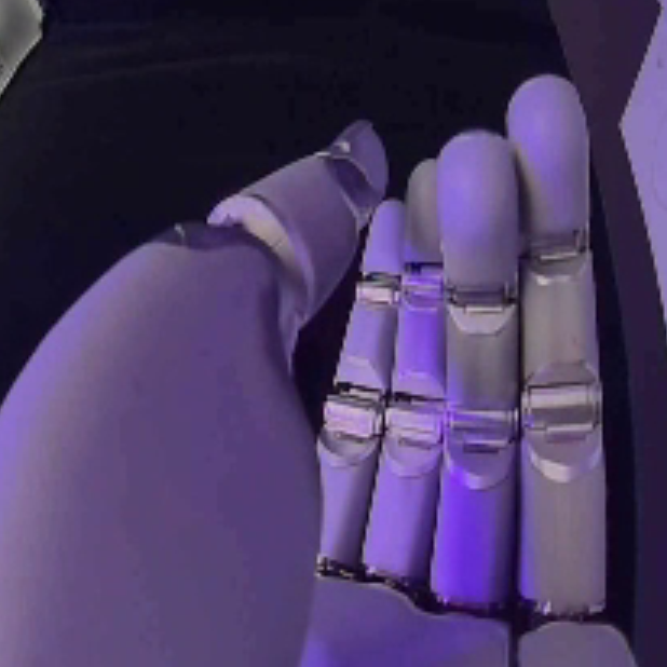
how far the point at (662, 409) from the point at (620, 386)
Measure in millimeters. Estimated: 82 millimeters.
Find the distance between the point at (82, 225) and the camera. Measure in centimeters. Approximately 90 centimeters.
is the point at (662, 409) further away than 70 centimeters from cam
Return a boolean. false
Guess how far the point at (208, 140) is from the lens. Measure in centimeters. It's 88 centimeters away.
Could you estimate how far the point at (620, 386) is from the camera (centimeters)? Estimated at 36 centimeters.
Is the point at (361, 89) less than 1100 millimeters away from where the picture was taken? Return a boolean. true
